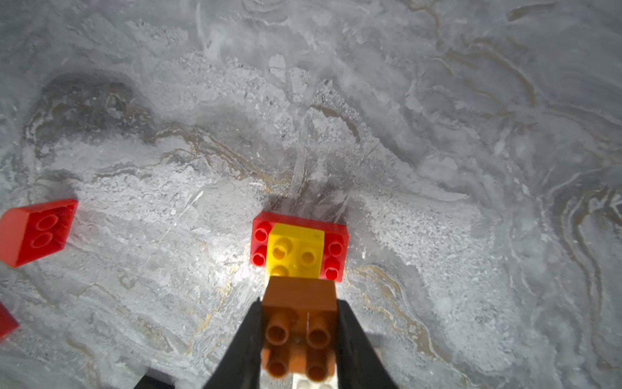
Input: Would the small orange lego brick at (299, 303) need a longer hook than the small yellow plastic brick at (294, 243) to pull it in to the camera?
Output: no
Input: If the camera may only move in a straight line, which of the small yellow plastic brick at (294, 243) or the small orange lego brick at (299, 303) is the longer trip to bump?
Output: the small yellow plastic brick
